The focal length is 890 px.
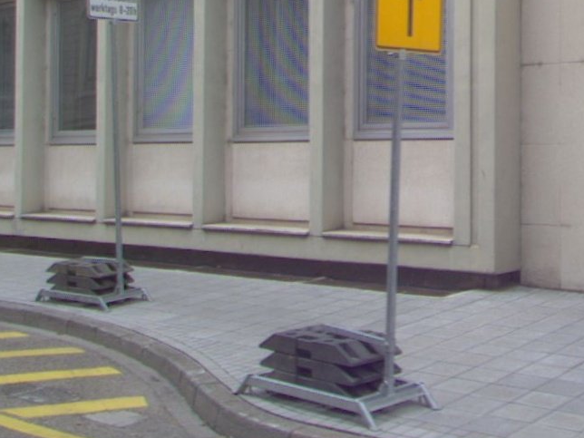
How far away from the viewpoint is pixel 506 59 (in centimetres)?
868

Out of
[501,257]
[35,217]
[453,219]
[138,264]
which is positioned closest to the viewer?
[501,257]

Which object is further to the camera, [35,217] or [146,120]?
[35,217]

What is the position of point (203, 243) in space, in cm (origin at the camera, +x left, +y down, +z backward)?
(105, 28, -1154)

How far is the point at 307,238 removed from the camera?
10352 mm

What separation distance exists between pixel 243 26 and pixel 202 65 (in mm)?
700

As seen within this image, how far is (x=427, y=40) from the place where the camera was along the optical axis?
505cm

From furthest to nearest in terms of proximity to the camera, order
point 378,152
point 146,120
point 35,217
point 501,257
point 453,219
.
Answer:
point 35,217 > point 146,120 > point 378,152 > point 453,219 > point 501,257

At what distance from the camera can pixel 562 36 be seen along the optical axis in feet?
28.3

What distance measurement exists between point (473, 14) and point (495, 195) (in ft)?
5.83

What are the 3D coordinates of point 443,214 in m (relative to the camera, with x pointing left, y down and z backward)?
(-1.64, -0.04, -9.49)

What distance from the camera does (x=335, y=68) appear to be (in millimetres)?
10207

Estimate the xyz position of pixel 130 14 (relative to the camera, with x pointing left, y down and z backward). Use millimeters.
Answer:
(1544, -1927, -8989)

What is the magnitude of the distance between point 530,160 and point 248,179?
12.7ft

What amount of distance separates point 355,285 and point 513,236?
6.01ft

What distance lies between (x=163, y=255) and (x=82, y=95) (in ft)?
12.0

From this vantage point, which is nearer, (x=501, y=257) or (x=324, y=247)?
(x=501, y=257)

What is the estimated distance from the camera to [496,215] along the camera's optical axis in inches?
342

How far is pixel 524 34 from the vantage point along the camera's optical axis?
350 inches

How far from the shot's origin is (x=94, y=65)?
14.8 m

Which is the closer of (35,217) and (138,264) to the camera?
(138,264)

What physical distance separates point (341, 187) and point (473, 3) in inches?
106

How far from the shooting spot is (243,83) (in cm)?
1147
